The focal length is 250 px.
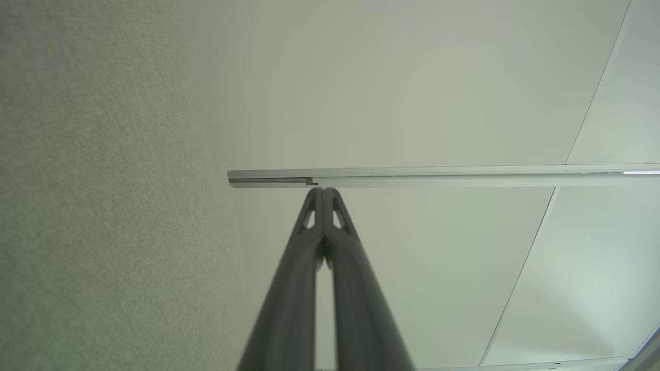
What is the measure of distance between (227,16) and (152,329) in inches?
23.95

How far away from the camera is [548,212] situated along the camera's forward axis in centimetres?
73.6

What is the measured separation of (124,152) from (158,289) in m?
0.126

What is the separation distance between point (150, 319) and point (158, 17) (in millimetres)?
281

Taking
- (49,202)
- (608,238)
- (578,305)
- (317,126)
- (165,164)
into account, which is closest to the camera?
(49,202)

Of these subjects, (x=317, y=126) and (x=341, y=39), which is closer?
(x=341, y=39)

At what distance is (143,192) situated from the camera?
0.693 ft

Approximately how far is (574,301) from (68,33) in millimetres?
1401

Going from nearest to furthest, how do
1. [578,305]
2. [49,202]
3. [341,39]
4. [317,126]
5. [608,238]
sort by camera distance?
[49,202] → [341,39] → [317,126] → [608,238] → [578,305]

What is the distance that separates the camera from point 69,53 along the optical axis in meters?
0.150

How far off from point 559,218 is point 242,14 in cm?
103.3

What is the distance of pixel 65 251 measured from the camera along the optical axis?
0.475ft

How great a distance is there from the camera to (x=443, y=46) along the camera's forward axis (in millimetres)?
590

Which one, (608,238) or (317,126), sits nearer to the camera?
(317,126)

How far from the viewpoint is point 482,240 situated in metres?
0.807

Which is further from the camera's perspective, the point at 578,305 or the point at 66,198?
the point at 578,305

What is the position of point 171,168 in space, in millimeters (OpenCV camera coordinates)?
(-159, -8, 252)

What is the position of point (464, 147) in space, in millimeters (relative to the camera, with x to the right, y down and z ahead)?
(370, -81, 696)

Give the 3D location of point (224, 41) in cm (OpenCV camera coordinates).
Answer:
(-24.7, -31.4, 58.2)

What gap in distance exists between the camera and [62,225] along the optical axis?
144 mm

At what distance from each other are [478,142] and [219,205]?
66.7 centimetres

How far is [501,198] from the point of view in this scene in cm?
74.0

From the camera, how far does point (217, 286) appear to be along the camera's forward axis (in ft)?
1.130
